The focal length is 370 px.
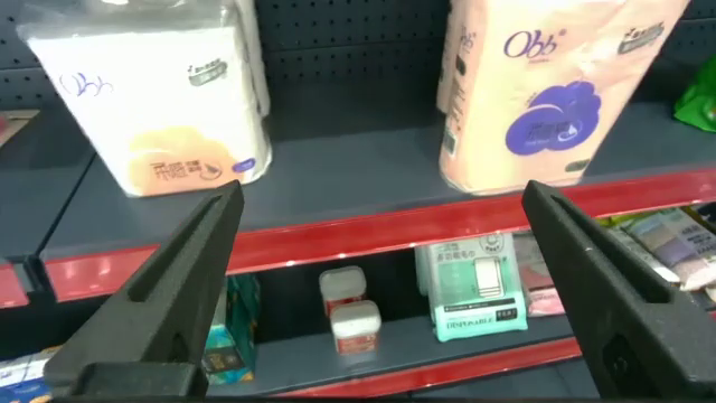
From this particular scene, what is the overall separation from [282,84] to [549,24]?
0.389 metres

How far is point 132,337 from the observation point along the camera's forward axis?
0.071 m

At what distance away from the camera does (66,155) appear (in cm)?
42.7

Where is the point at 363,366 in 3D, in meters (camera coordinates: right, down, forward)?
(0.010, 0.275, 0.641)

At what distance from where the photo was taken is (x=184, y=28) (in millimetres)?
288

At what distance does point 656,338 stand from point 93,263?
0.393 m

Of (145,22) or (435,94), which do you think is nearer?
(145,22)

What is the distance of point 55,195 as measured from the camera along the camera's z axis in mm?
378

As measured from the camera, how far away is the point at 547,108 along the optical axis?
309 mm

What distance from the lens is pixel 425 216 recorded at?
1.205ft

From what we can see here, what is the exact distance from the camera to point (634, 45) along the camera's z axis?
277mm

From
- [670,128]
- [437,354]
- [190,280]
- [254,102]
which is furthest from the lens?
[437,354]

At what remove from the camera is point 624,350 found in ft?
0.262

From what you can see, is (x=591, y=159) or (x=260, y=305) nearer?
(x=591, y=159)

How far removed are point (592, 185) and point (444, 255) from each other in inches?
12.66

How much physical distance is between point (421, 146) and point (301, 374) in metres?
0.440

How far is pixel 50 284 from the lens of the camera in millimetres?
335

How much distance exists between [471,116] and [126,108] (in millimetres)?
302

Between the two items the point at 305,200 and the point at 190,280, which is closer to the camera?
the point at 190,280

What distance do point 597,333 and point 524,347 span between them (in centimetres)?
67.1

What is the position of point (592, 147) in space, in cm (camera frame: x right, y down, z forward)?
(22.4, -5.9, 34.8)

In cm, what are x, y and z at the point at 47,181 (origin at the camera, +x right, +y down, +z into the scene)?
(-33.3, -3.0, 39.3)

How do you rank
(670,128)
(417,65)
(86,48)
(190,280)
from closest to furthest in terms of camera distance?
(190,280), (86,48), (670,128), (417,65)
